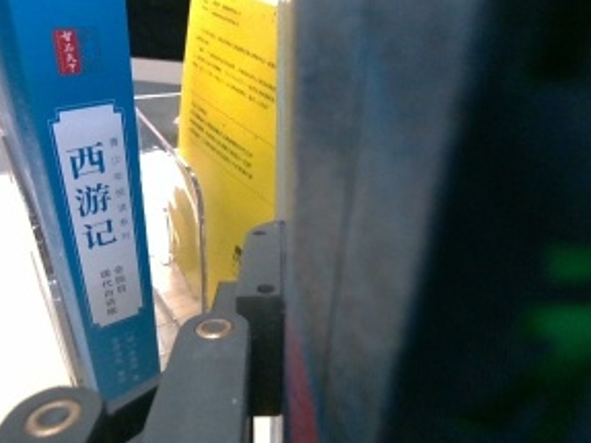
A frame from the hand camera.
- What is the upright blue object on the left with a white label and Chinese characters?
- It is a book, seen from its spine.
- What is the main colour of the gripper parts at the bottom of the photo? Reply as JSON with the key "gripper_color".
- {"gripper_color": "black"}
- Tell me the depth offset from the blue-spined book at (x=93, y=188) to the yellow book at (x=233, y=126).
- 5.8 inches
- Compute the norm of the vector from the point at (x=219, y=188) to the point at (x=103, y=291).
- 6.3 inches
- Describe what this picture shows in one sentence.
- A close view past black gripper parts shows a blue book with Chinese writing on the left, a yellow printed surface behind it, and a large blurry dark object on the right.
- What's the range from the camera to the point at (x=219, y=188)?
- 12.2 inches
- Measure the straight-line distance from the yellow book at (x=233, y=126) to the blue-spined book at (x=93, y=188).
- 6.2 inches
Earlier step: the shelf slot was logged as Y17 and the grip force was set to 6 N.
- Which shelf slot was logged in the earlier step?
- The shelf slot was logged as Y17.
